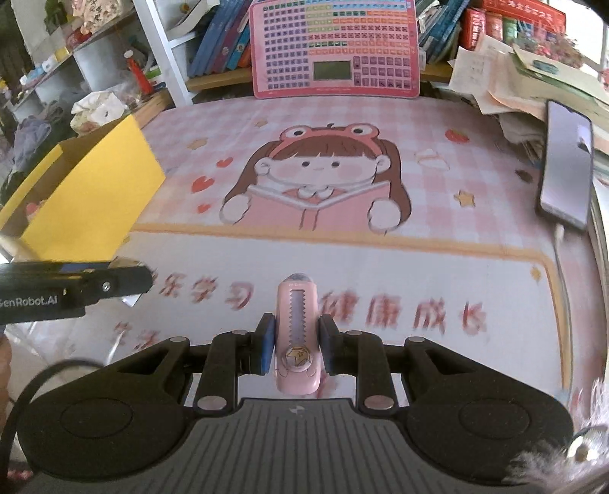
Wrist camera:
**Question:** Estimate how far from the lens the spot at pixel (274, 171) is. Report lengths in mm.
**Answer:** 344 millimeters

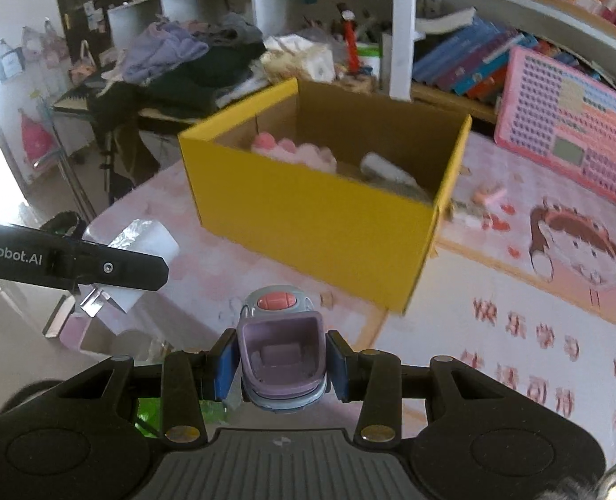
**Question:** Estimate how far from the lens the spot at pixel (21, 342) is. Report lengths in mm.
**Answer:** 995 millimeters

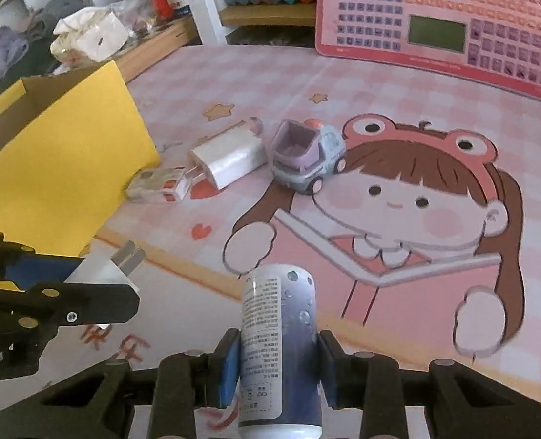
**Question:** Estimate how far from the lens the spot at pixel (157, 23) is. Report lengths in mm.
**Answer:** 602 millimeters

